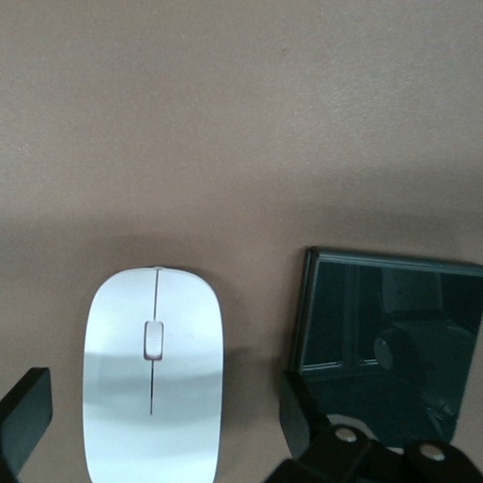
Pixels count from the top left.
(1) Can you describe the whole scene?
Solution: A white computer mouse with a scroll wheel rests on a smooth, brownish-grey surface. To its right is a flat, dark object with a shiny surface that shows reflections, partly cut off by the photo's edge. Black gripper fingers reach in from the lower left and lower right, and the one on the right overlaps the dark object.
(2) Does pointing the jaws straight at the smooth white oval mouse at (x=154, y=375) require an upward or a downward shift in the gripper camera image?
Solution: up
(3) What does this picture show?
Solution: A white computer mouse and a dark, glossy rectangular object lie on a plain brownish surface, with black gripper parts at the bottom edges.
(4) Please report the left/right offset of the smooth white oval mouse at (x=154, y=375) from the gripper.
Solution: 0.004 m to the left
(5) Give me the in-plane correction for aiming the gripper at the point at (x=388, y=326).
Solution: 0.091 m to the right; 0.030 m up
